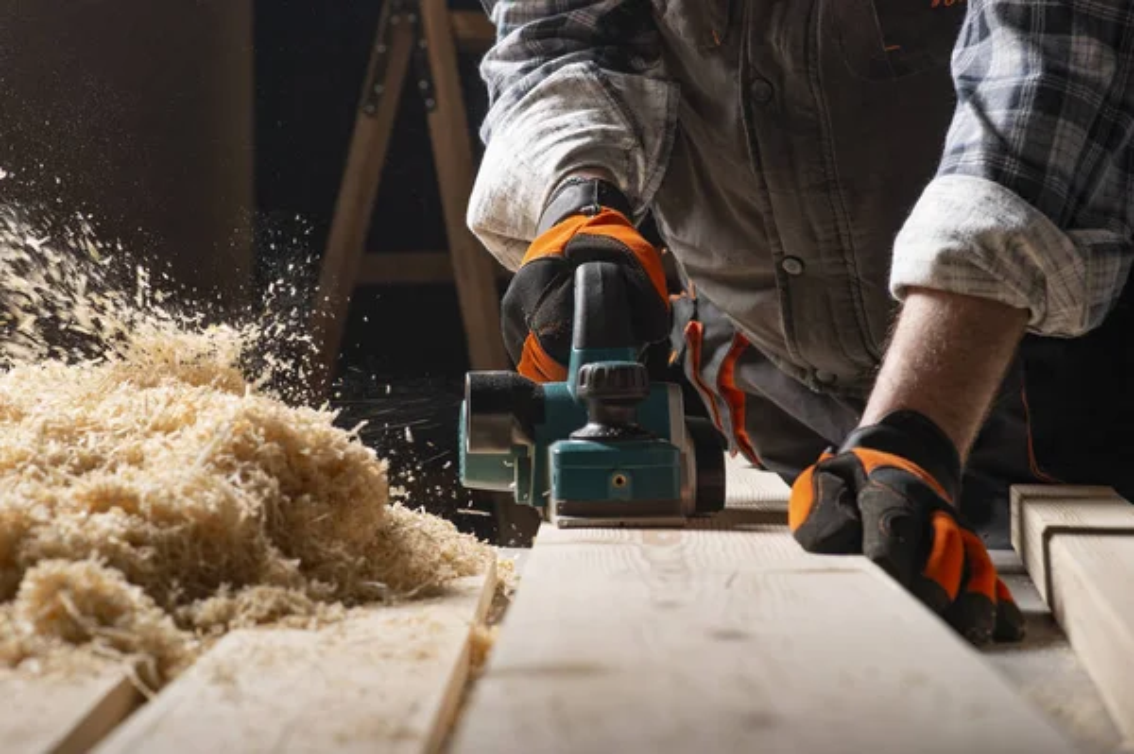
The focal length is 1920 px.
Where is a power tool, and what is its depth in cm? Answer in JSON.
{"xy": [592, 428], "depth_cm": 131.6}
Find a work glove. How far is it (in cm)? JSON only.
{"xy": [906, 522], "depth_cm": 109.3}
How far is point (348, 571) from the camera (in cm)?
116.6
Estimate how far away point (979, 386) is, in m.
1.22
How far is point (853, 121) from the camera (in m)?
1.62
